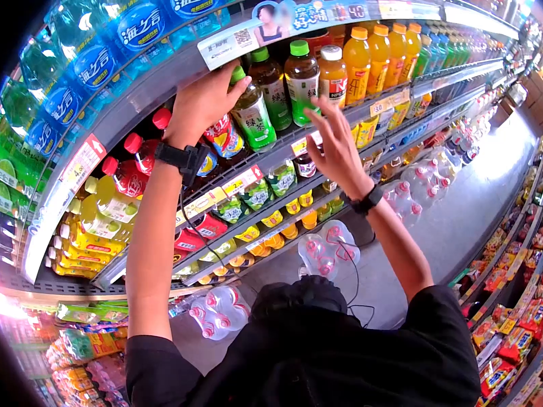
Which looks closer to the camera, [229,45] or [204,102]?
[229,45]

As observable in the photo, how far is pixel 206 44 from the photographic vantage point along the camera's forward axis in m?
0.18

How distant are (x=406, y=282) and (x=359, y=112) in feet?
1.35

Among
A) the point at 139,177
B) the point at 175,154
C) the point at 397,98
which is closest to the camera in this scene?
the point at 175,154

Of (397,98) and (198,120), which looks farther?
(397,98)

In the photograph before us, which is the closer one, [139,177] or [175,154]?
[175,154]

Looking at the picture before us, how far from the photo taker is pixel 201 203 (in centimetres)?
47.1

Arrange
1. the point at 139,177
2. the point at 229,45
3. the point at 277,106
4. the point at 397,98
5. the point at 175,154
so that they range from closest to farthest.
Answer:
the point at 229,45, the point at 175,154, the point at 139,177, the point at 277,106, the point at 397,98

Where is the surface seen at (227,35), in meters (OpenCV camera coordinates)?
(-0.059, -0.194, 0.179)

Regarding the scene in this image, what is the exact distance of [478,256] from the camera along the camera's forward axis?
0.99 m

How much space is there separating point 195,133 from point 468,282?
5.738ft

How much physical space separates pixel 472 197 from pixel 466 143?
544mm

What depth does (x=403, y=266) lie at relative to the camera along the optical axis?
312 mm

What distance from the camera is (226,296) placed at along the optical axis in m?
1.27

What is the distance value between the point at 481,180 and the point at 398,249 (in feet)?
7.46

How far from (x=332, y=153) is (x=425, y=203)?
1.35m

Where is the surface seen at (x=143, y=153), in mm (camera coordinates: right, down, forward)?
(-222, -85, 301)

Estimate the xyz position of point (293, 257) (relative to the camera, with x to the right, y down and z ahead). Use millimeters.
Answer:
(147, 370, 1392)

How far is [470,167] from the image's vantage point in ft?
4.59

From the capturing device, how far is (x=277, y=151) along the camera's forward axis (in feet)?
1.51

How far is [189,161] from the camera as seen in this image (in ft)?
0.82

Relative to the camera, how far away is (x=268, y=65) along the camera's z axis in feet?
1.05

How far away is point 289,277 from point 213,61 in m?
1.53
